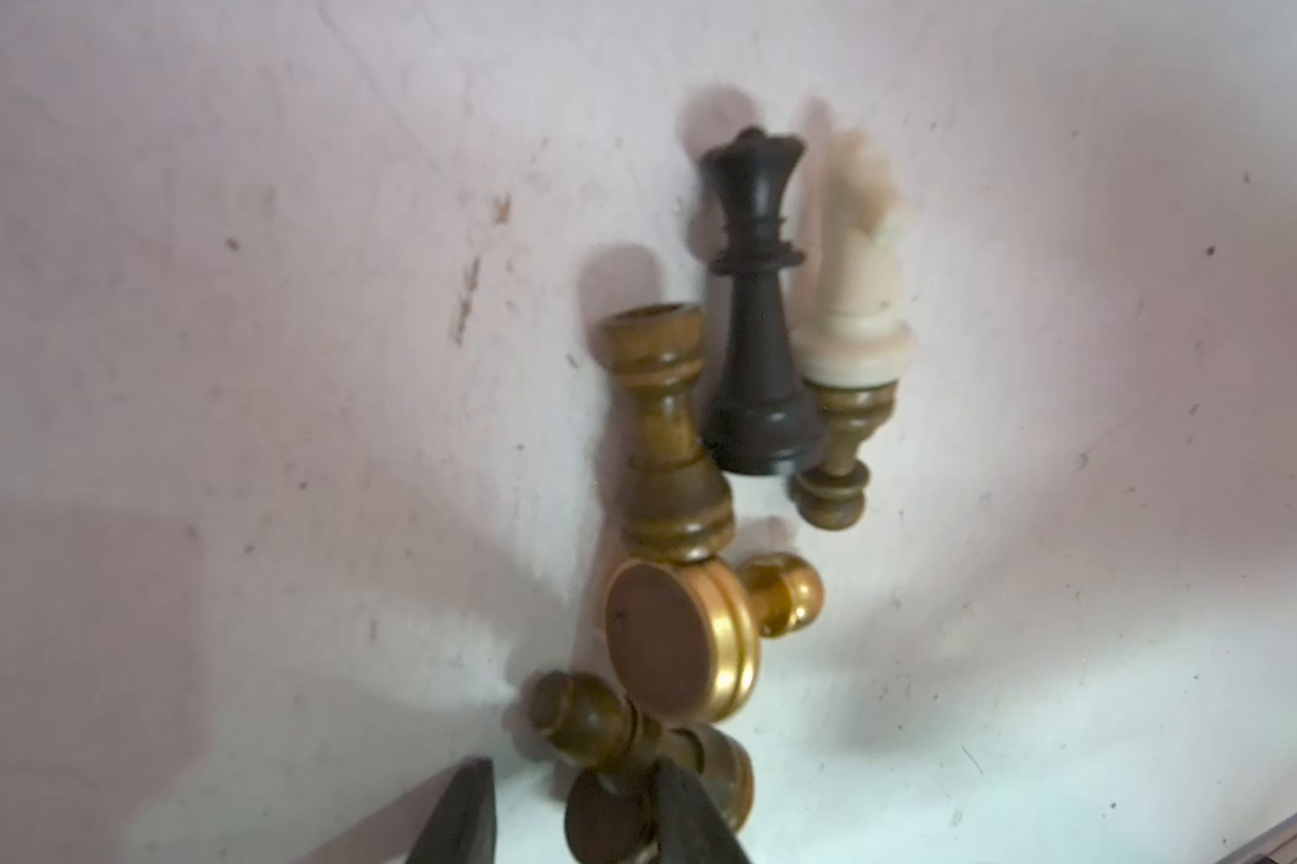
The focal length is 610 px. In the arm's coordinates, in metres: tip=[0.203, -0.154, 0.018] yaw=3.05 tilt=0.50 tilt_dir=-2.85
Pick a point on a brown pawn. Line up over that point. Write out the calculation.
Brown pawn: pixel (602, 829)
Going straight down, the gripper lands at: (547, 764)
Error right in the image ≈ 0.005 m
Error up in the image ≈ -0.007 m
Image right, in the arm's axes = (cos(yaw), sin(yaw)) = (cos(3.05), sin(3.05)) = (-0.996, 0.091)
Image up, in the arm's axes = (-sin(yaw), cos(yaw)) = (-0.091, -0.996)
Move = error right · image right + error up · image up = 0.005 · (-0.996, 0.091) + (-0.007) · (-0.091, -0.996) = (-0.004, 0.007) m
Target = tip + move = (0.203, -0.154) + (-0.004, 0.007) = (0.199, -0.147) m
Length of the move = √((-0.004)² + 0.007²) = 0.008 m
Lined up to begin with (within 0.02 m)? 0.008 < 0.02, so yes
